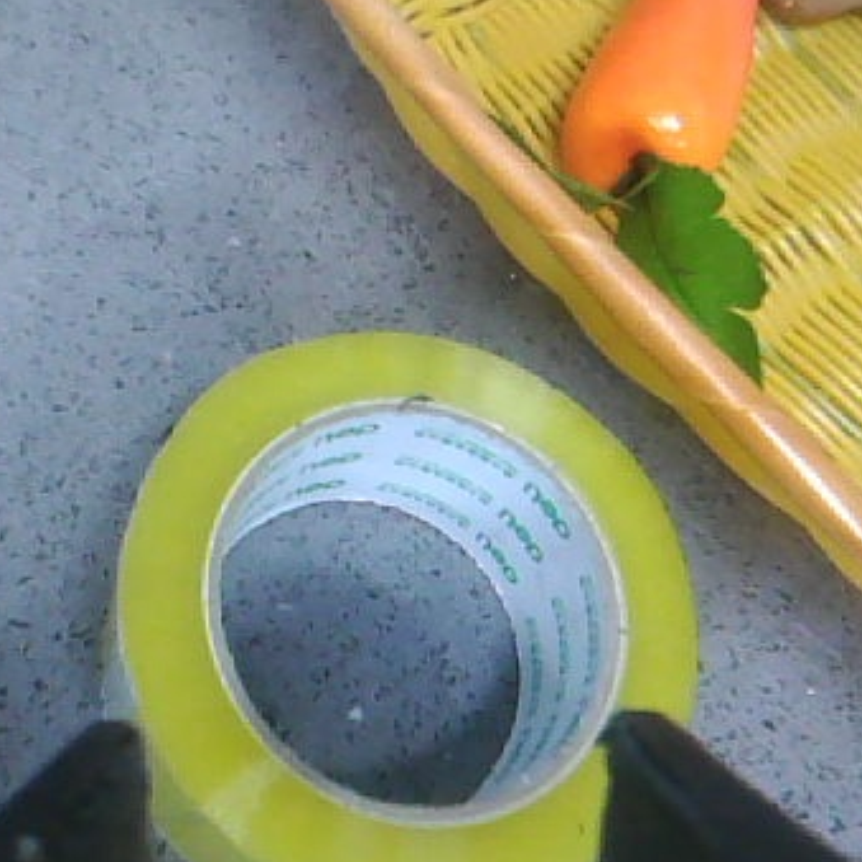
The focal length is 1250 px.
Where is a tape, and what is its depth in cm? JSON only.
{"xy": [420, 425], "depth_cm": 24.9}
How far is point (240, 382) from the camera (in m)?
0.235
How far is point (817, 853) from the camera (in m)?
0.089
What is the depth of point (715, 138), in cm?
29.8
